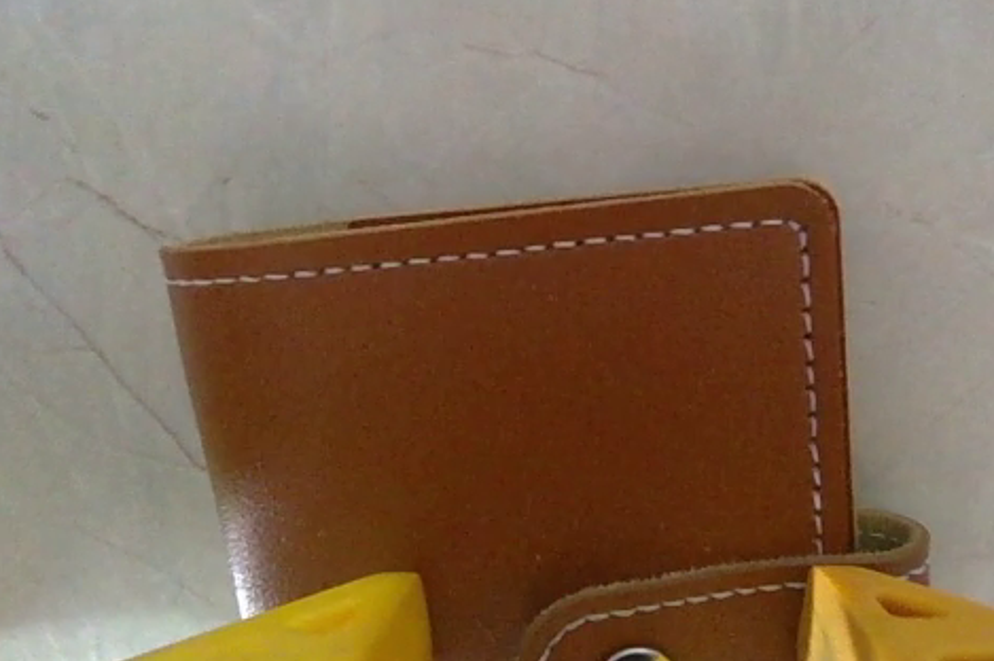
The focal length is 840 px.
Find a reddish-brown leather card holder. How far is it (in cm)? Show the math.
Location: (569, 412)
Edges: (229, 547), (848, 488)
Size in pixels = √((848 − 229)² + (547 − 488)²) = 622 px
Physical size ≈ 7.3 cm
Distance = focal length × physical size / size in pixels = 840 × 7.3 / 622 = 9.9 cm
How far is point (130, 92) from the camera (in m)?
0.106
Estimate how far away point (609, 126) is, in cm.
9.7
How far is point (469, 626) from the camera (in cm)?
9.9
